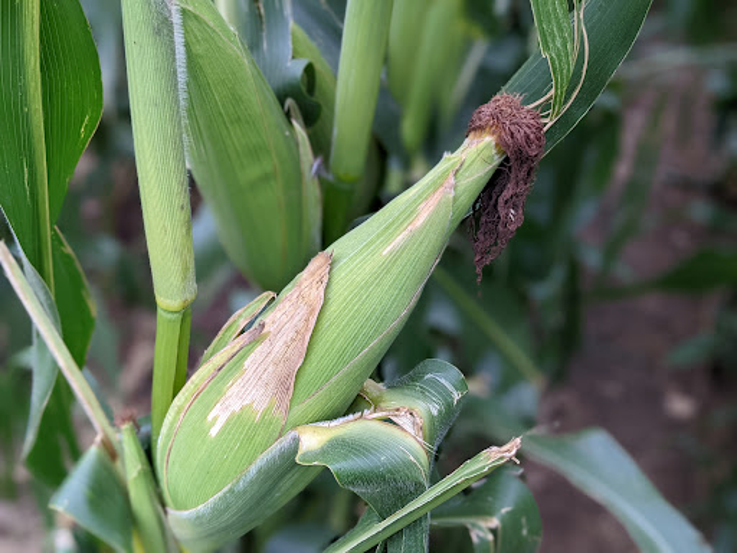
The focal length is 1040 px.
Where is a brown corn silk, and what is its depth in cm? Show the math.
Location: (508, 176)
Edge pixels: (480, 281), (517, 95)
Apparent size = sqrt((517 - 480)^2 + (281 - 95)^2) = 190 px
Real size ≈ 8.4 cm
Depth = focal length * real size / apparent size = 1040 * 8.4 / 190 = 46.0 cm
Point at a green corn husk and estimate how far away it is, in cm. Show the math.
Location: (308, 353)
Edge pixels: (170, 520), (490, 137)
Apparent size = sqrt((490 - 170)^2 + (520 - 137)^2) = 499 px
Real size ≈ 22.2 cm
Depth = focal length * real size / apparent size = 1040 * 22.2 / 499 = 46.3 cm
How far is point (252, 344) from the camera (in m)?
0.47
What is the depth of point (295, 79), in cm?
54.2
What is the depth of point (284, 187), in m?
0.54
